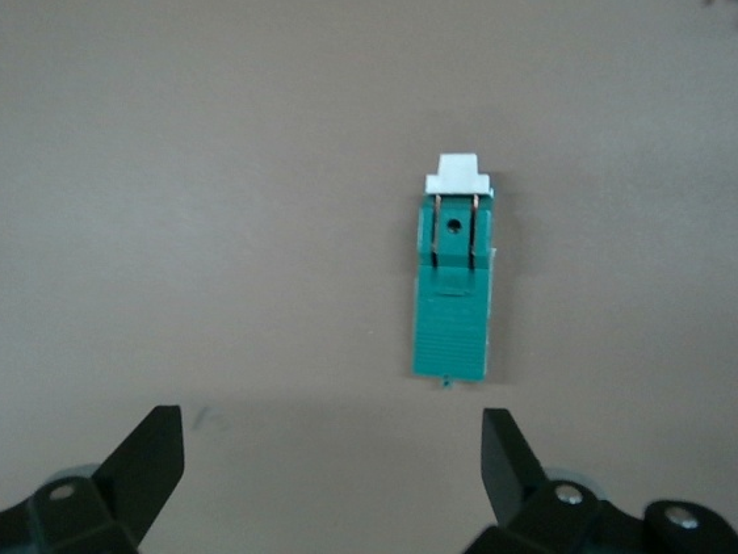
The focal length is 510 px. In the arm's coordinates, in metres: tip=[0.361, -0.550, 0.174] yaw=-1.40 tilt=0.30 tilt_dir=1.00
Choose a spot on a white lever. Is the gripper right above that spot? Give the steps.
White lever: pixel (458, 173)
Spot straight below the gripper: (412, 366)
Offset right in the image ~ 0.039 m
Offset up in the image ~ 0.120 m
Image right, in the arm's axes = (cos(yaw), sin(yaw)) = (cos(-1.40), sin(-1.40)) = (0.170, -0.985)
Image up, in the arm's axes = (-sin(yaw), cos(yaw)) = (0.985, 0.170)
Move = offset right * image right + offset up * image up = 0.039 * (0.170, -0.985) + 0.120 * (0.985, 0.170) = (0.125, -0.018) m
Target = tip + move = (0.361, -0.550) + (0.125, -0.018) = (0.486, -0.568) m
Length of the move = sqrt(0.125**2 + (-0.018)**2) = 0.126 m
Lined up (within 0.02 m)? 0.126 >= 0.02, so no
